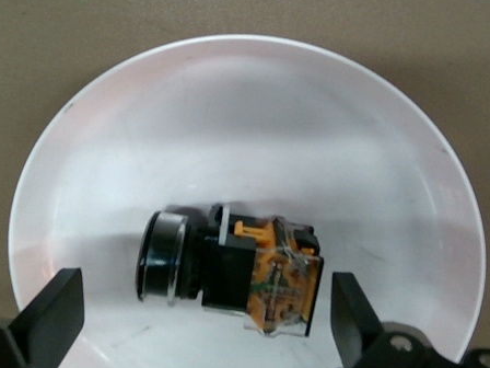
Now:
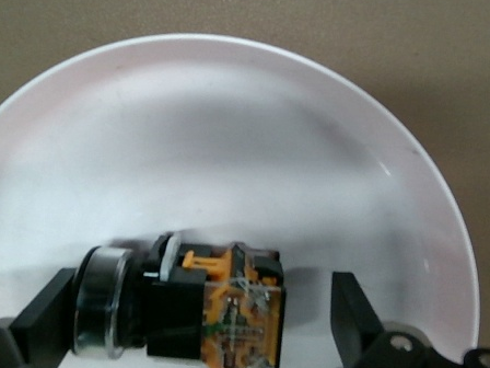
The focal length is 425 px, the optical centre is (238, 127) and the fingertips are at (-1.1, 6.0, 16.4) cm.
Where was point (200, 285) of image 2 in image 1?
[251, 250]
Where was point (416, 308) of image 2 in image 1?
[428, 283]
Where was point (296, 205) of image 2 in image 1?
[331, 185]
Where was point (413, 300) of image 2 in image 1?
[426, 276]
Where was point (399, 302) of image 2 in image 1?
[414, 276]
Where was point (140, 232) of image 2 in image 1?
[194, 201]
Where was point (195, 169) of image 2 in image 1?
[246, 150]
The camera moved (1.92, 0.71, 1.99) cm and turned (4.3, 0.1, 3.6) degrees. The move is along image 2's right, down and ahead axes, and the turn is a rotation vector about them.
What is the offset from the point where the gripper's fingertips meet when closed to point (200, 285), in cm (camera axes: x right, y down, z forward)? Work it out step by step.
In image 1: (251, 250)
Lens distortion: small
Corrected for the turn = (251, 250) rotated by (-4.3, -0.1, -3.6) degrees = (259, 284)
Disparity in x = 259 - 200 = 59 px
Pixels from centre = 259 - 238 = 21 px
Depth = (focal length × move right - pixels from centre × move ahead) / disparity = (425 × 1.92 - 21 × 1.99) / 59 = (816 - 41.79) / 59 = 774.21 / 59 = 13.1 cm
Right of the camera = (x - centre x) × depth / focal length = (200 - 238) × 13.1 / 425 = -1.2 cm
Down from the camera = (y - centre y) × depth / focal length = (285 - 127) × 13.1 / 425 = 4.9 cm
Offset = (right, down, depth) - fingertips = (-1.2, 4.9, 13.1) - (-1.1, 6.0, 16.4) = (-0.1, -1.1, -3.3) cm
Is that point where the fingertips would close? maybe
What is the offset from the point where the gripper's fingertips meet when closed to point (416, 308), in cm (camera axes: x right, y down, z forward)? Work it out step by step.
In image 1: (428, 283)
Lens distortion: small
Corrected for the turn = (428, 283) rotated by (-4.3, -0.1, -3.6) degrees = (444, 307)
Disparity in x = 444 - 416 = 28 px
Pixels from centre = 444 - 238 = 206 px
Depth = (focal length × move right - pixels from centre × move ahead) / disparity = (425 × 1.92 - 206 × 1.99) / 28 = (816 - 409.94) / 28 = 406.06 / 28 = 14.5 cm
Right of the camera = (x - centre x) × depth / focal length = (416 - 238) × 14.5 / 425 = 6.1 cm
Down from the camera = (y - centre y) × depth / focal length = (308 - 127) × 14.5 / 425 = 6.2 cm
Offset = (right, down, depth) - fingertips = (6.1, 6.2, 14.5) - (-1.1, 6.0, 16.4) = (7.2, 0.2, -1.9) cm
Is that point where the fingertips would close? no
